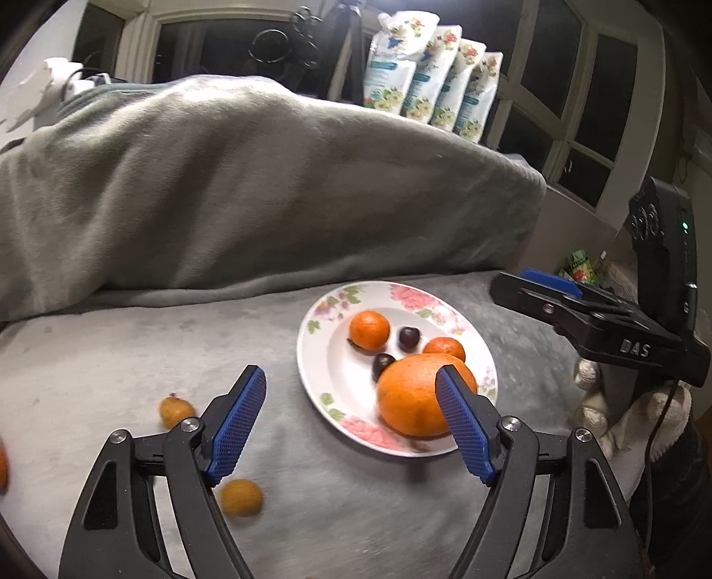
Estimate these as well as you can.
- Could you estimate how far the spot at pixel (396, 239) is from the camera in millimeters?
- about 324mm
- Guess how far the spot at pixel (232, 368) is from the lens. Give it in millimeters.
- about 205mm
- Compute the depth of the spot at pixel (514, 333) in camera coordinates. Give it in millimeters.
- about 317mm
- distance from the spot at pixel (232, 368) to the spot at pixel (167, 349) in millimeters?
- about 66mm
